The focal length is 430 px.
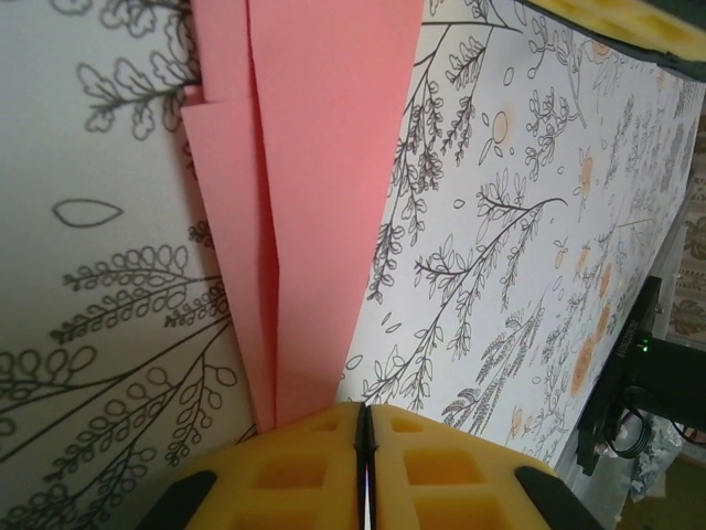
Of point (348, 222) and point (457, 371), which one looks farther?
point (457, 371)

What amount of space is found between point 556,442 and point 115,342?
0.278 m

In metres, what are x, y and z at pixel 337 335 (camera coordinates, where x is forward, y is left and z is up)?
(0.084, 0.004, -0.014)

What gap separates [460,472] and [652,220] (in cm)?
37.8

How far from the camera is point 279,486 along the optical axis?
71 mm

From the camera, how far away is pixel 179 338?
62 millimetres

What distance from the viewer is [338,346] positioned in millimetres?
85

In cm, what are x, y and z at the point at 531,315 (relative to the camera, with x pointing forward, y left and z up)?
(17.6, -7.2, -2.0)

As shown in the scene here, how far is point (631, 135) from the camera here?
0.789ft

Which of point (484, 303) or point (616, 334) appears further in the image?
point (616, 334)

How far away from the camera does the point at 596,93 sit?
0.179 m

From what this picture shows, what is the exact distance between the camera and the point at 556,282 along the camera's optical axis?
0.630ft

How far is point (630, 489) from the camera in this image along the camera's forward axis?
0.757 meters

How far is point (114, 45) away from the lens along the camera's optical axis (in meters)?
0.049

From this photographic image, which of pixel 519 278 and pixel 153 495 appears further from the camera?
pixel 519 278

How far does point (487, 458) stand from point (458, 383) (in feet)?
0.240

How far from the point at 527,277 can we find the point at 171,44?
14.6cm
